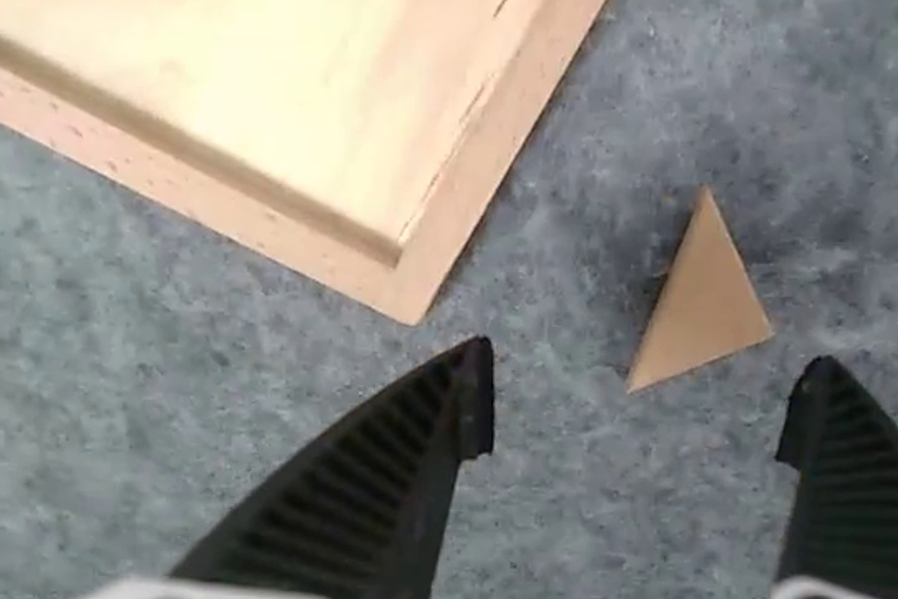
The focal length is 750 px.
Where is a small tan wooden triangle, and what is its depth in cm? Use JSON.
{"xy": [709, 317], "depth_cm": 16.3}
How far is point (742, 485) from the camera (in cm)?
18.5
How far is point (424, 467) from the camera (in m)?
0.10
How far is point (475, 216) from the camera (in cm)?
15.3
